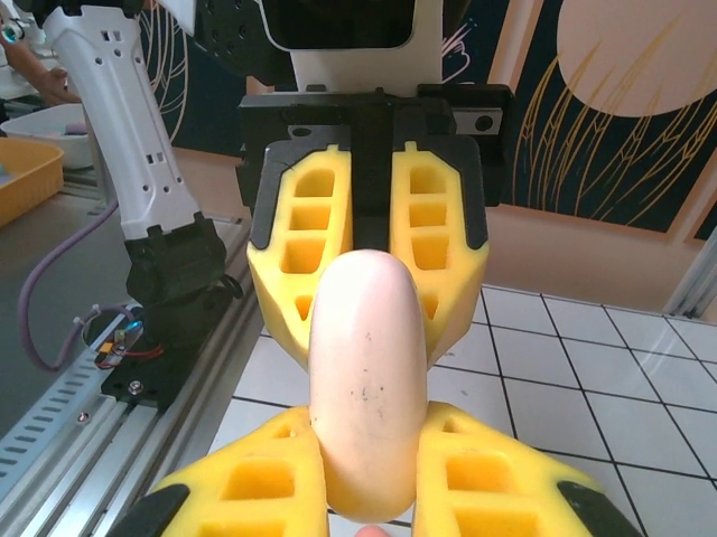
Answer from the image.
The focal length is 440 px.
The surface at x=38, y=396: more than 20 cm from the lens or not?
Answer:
yes
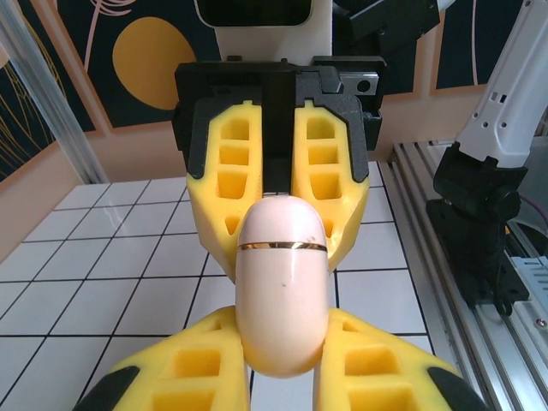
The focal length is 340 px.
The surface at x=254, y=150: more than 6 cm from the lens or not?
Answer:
yes
